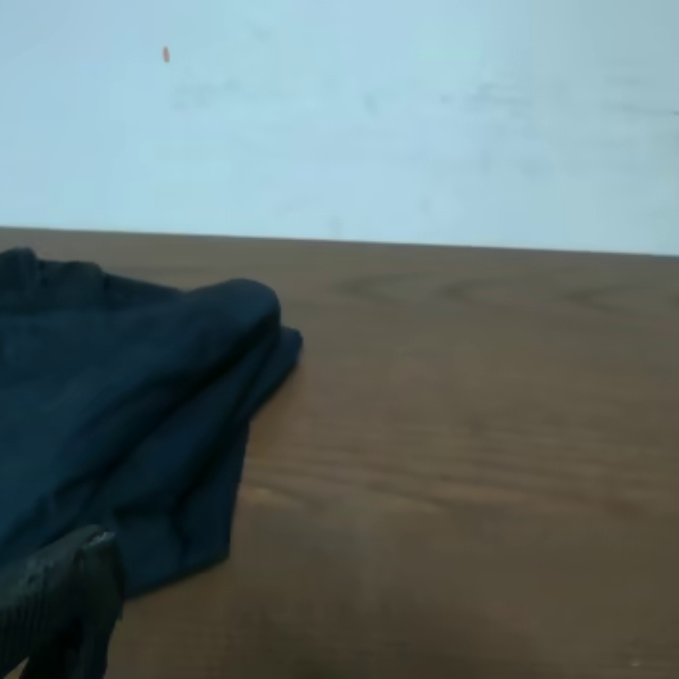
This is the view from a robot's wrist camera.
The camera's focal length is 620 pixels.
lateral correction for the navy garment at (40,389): left
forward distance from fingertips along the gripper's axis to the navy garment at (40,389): 0.20 m
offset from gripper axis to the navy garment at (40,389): left by 0.19 m, down by 0.09 m
